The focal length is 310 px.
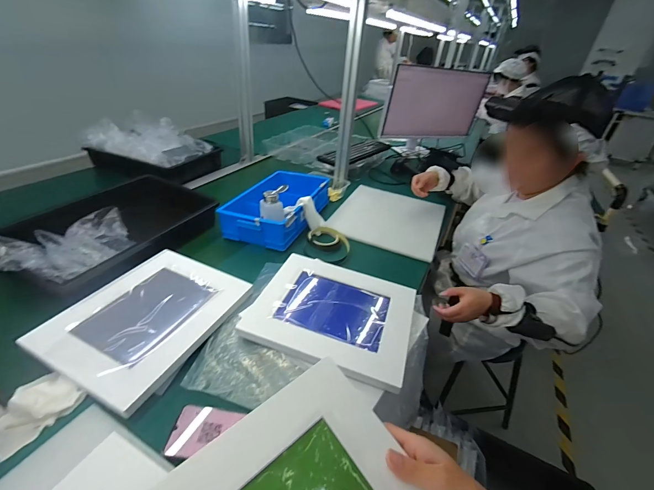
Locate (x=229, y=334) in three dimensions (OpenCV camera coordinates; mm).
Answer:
(-181, 167, 577)

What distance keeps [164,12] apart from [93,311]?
3.694 ft

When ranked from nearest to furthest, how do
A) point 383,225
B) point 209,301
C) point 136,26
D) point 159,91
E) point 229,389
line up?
point 229,389
point 209,301
point 383,225
point 136,26
point 159,91

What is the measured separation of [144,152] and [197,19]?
590mm

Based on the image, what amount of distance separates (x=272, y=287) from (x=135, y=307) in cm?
25.9

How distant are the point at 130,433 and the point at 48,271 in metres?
0.365

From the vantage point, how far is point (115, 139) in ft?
3.445

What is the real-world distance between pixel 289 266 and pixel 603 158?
2.318 ft

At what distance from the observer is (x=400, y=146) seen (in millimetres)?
1540

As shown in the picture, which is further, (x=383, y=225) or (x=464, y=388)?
(x=464, y=388)

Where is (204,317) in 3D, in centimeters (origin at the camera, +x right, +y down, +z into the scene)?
(-23.3, 13.8, 58.9)

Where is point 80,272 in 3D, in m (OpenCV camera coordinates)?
(-0.482, 0.053, 0.606)

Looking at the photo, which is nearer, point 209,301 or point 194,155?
point 209,301

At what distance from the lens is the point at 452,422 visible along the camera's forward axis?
942 mm

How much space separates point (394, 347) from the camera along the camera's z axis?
1.807 feet

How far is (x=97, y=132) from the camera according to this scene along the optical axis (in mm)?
1126

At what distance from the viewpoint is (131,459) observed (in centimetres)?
39.2

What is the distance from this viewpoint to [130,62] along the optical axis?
1.136m

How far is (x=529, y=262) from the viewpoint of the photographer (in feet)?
2.339

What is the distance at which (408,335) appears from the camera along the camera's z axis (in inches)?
22.73

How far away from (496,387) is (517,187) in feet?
2.763

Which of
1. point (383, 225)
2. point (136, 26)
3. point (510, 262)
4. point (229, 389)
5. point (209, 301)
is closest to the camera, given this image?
point (229, 389)

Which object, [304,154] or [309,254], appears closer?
[309,254]
